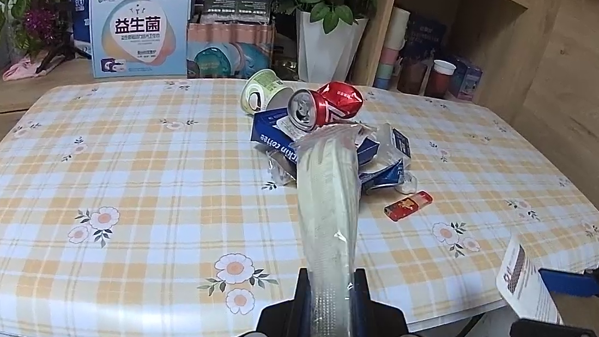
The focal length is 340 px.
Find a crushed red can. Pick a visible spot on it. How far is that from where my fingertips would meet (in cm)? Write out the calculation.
Where the fingertips would meet: pixel (329, 278), depth ≈ 13.1 cm
Crushed red can: pixel (309, 115), depth ≈ 42.6 cm
Ahead = object depth - fingertip depth = 42.6 - 13.1 = 29.5 cm
Right of the fingertips ≈ -2.6 cm
Down from the fingertips ≈ -13.3 cm
Distance = √(ahead² + right² + down²) = √(29.5² + (-2.6)² + (-13.3)²) = 32.5 cm
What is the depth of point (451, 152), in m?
0.611
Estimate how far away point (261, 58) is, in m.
0.702
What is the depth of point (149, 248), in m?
0.310
